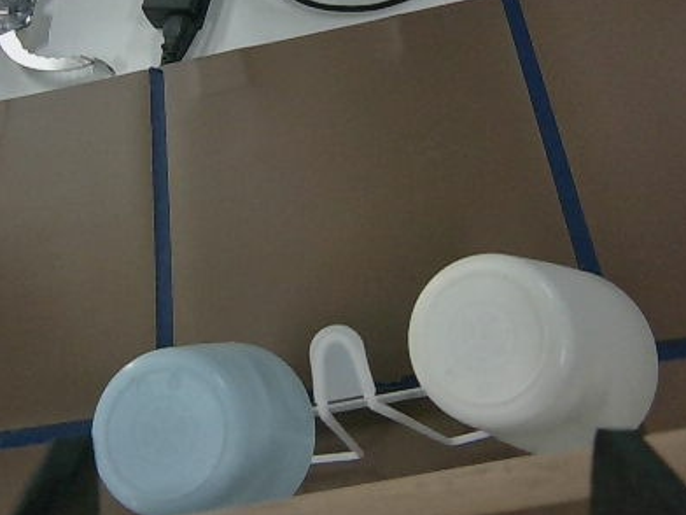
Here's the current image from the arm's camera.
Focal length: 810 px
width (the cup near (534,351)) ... 6.1 cm
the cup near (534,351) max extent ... 9.2 cm
